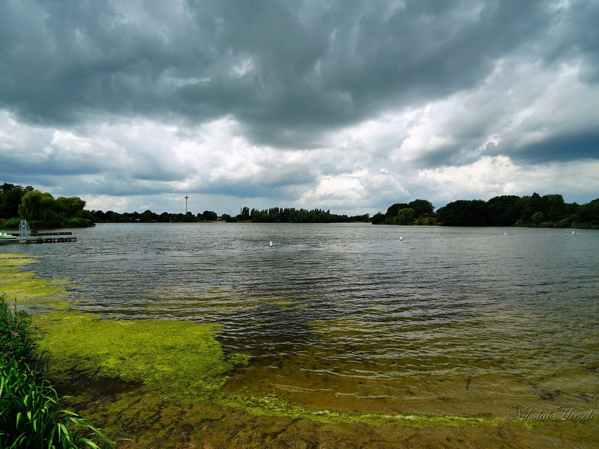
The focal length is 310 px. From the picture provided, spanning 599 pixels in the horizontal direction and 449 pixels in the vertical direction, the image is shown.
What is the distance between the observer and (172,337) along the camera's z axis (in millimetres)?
10380

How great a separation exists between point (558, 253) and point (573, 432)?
46.3 m

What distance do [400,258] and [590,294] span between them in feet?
62.0

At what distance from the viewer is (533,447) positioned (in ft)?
17.6

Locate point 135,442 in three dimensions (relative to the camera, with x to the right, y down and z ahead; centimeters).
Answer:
(-273, 362, 507)

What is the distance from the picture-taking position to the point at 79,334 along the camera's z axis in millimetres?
10334

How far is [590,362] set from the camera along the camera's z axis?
8.91 metres

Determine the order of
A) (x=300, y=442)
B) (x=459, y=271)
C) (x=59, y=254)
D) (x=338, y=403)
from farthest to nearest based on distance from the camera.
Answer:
(x=59, y=254) > (x=459, y=271) > (x=338, y=403) > (x=300, y=442)

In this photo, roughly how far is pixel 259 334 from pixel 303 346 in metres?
1.83

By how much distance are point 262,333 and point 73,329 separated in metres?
6.79

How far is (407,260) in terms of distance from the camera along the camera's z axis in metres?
35.1

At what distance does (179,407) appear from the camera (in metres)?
6.22

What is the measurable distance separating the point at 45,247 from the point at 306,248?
41.0 metres

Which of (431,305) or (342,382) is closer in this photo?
(342,382)

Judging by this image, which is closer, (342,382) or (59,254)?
(342,382)

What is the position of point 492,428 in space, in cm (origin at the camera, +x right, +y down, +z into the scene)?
(352, 376, 586)

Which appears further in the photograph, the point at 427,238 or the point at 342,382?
the point at 427,238

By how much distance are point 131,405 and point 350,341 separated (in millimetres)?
6538

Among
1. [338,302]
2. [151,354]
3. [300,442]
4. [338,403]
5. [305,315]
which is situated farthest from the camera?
[338,302]

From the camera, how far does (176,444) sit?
505 cm

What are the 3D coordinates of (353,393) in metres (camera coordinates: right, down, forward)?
(1.21, 3.83, 7.12)

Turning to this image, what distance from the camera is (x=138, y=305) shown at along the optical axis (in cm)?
1467

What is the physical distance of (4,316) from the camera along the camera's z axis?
828cm
